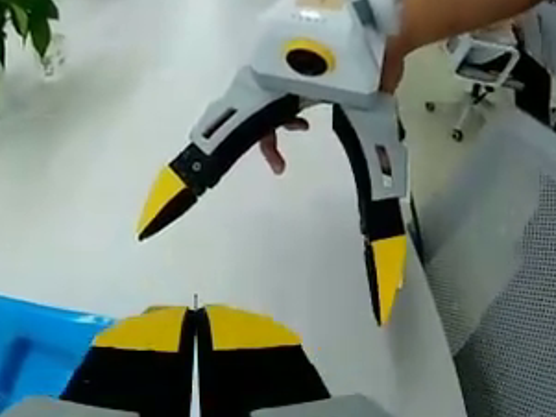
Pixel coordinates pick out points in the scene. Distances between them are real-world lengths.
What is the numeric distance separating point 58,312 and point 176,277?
4.62 inches

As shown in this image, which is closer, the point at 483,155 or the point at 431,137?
the point at 483,155

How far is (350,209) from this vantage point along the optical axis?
42.0 cm

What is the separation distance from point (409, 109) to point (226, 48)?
1.840 m

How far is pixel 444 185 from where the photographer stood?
14.80 inches

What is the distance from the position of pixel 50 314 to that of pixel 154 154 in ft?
0.920

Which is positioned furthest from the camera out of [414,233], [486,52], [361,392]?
[486,52]

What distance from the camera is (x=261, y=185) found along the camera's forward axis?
44.0 centimetres

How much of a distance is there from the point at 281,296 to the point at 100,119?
389mm

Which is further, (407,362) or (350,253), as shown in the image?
(350,253)

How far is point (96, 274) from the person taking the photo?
320mm

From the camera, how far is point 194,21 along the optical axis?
959 mm

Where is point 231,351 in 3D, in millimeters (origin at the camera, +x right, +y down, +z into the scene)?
(-9, 34, 88)

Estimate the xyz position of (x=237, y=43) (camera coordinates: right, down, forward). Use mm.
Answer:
(-84, -370, 819)

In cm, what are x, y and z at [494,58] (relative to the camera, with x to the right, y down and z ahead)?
(117.7, -69.5, 171.5)

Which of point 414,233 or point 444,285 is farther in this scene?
point 414,233

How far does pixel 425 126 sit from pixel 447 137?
0.509ft

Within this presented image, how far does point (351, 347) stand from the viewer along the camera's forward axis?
29.5 cm

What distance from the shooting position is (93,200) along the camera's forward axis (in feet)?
1.283

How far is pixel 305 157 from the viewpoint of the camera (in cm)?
49.0

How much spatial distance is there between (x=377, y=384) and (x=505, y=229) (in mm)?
171

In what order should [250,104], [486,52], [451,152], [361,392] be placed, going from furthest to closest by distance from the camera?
[451,152], [486,52], [361,392], [250,104]

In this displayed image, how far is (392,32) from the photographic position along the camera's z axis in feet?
0.622
